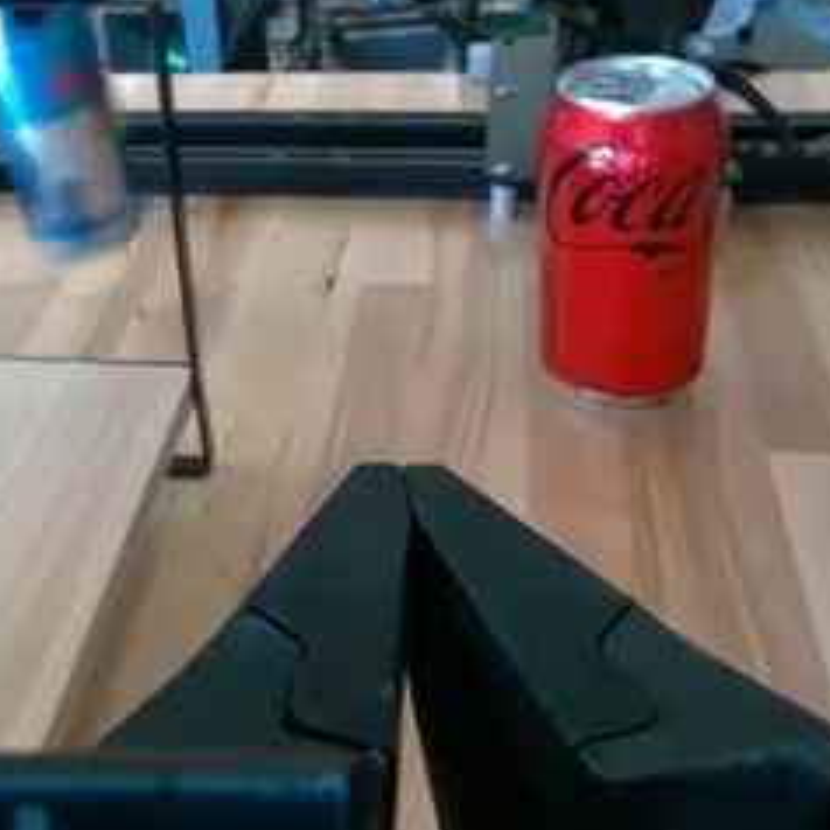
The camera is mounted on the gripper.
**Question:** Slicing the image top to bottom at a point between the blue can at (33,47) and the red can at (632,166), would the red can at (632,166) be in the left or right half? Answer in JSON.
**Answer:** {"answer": "right"}

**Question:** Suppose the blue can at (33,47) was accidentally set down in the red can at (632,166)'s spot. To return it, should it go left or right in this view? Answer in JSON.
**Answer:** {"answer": "left"}

